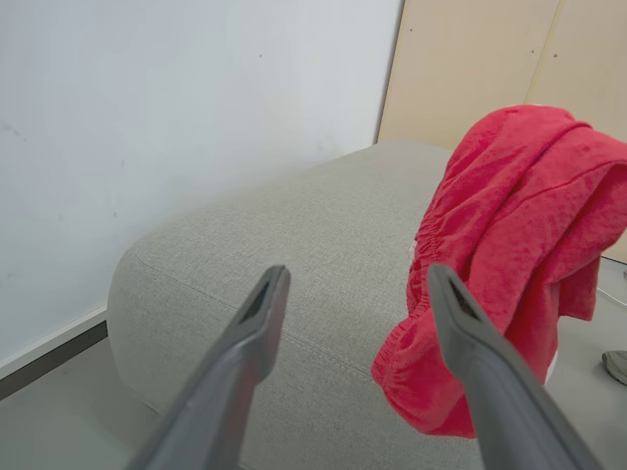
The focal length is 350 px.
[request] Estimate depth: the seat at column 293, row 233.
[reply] About 48.1 centimeters.
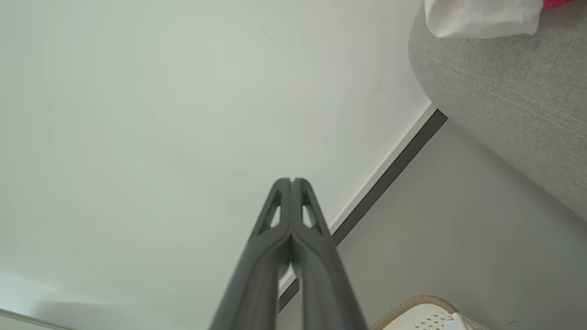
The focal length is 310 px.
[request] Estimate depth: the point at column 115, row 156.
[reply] About 70.8 centimeters.
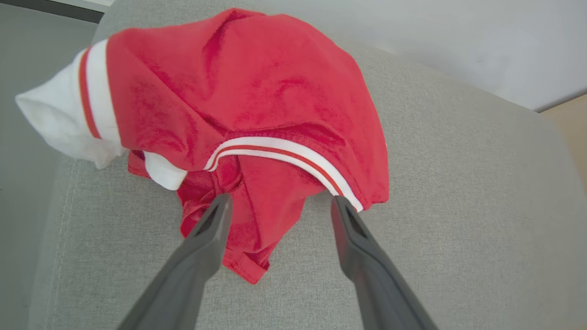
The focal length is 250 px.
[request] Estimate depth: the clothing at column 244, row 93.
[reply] About 14.5 centimeters.
